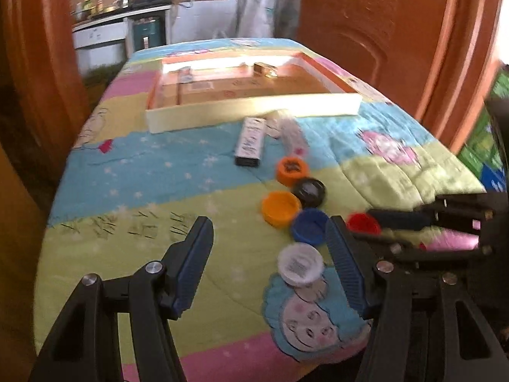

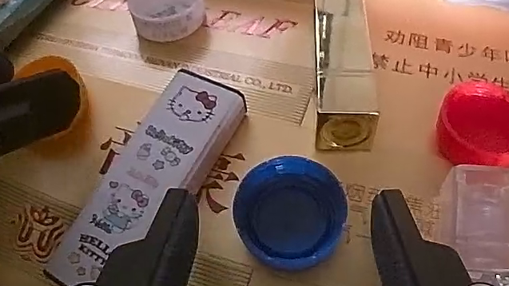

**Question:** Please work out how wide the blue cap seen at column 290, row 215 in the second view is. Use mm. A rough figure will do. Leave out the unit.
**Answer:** 30

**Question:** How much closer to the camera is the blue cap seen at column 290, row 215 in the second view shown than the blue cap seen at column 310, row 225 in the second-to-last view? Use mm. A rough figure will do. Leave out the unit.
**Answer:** 48

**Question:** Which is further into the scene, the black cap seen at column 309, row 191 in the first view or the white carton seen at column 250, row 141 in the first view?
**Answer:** white carton

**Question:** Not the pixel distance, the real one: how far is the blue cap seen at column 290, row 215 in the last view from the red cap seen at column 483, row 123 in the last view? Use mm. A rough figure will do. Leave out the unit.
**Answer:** 68

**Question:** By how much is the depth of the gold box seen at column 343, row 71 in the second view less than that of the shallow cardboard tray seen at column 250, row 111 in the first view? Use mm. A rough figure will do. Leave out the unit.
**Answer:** 139

